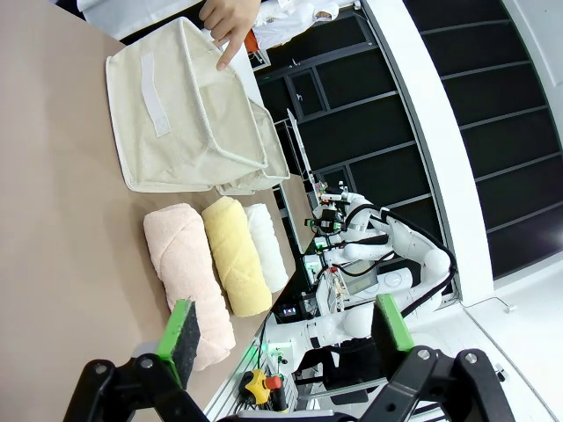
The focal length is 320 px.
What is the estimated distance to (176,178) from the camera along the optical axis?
418mm

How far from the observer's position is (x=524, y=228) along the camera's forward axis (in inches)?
138.01

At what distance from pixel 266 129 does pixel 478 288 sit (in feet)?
13.47

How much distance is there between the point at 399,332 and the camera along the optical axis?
0.12 metres

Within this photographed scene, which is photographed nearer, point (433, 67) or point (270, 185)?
point (270, 185)

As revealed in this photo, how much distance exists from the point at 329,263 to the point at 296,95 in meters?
2.71

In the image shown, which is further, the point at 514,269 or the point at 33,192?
the point at 514,269

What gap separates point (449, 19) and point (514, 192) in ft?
8.32

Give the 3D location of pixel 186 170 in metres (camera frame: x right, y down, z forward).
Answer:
(-0.121, -0.060, 0.401)

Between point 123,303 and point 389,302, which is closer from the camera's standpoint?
point 389,302

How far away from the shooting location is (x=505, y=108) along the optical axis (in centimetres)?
337.7

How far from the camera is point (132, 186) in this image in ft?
1.30

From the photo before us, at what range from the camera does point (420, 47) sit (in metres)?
3.53

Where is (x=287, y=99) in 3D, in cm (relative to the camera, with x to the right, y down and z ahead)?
(9.7, -157.1, 411.6)

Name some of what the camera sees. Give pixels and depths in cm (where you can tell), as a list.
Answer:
- white towel (266, 247)
- yellow towel (236, 254): 56.2 cm
- pale pink towel (180, 254): 37.4 cm
- brown table (62, 264): 25.4 cm

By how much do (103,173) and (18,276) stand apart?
182 millimetres

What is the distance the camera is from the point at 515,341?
246.8 centimetres

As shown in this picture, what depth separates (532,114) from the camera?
10.741 ft
